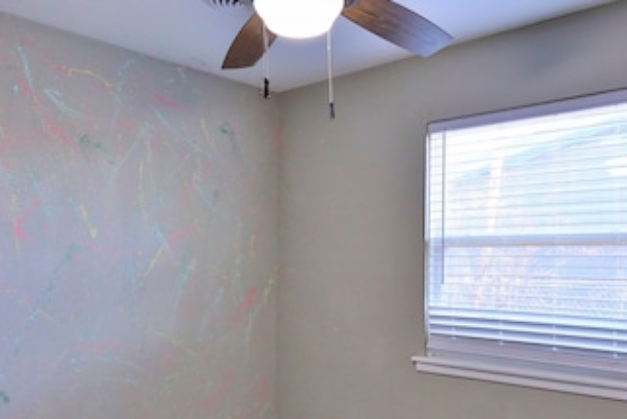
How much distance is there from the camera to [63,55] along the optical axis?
2.87 meters

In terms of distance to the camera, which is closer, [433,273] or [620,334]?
[620,334]

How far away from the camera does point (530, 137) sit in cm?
266

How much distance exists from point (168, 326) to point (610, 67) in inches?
93.7

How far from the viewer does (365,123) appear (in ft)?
10.9

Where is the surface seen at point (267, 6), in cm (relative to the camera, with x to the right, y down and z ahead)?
(-11, -52, 163)

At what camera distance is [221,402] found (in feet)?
11.1

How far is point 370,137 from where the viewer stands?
10.8 feet

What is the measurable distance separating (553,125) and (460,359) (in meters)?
1.13

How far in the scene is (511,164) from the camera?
271cm

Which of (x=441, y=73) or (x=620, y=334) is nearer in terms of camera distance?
(x=620, y=334)

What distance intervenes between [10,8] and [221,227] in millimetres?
1418

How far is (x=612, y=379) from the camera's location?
2.33 meters

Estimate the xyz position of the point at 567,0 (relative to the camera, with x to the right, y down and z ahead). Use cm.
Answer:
(101, -82, 245)

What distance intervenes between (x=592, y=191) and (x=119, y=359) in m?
2.29

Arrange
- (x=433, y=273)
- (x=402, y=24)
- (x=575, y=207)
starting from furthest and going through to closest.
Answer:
1. (x=433, y=273)
2. (x=575, y=207)
3. (x=402, y=24)

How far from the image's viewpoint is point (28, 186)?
2711mm

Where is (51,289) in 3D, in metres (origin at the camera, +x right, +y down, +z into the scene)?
(-1.17, 0.37, 2.76)

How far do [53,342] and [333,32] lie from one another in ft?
6.16

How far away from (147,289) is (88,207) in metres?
0.50

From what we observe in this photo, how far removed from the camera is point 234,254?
3501mm

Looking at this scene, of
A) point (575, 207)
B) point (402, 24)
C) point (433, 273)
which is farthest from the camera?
point (433, 273)
